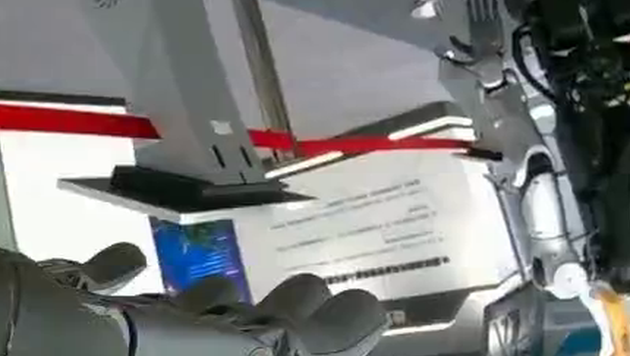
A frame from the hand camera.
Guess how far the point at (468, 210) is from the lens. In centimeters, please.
709.2
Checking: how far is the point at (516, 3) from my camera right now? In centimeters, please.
183.1
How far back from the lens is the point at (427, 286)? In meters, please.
7.262
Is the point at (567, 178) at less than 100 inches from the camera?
Yes
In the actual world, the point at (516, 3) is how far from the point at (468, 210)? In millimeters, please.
5423
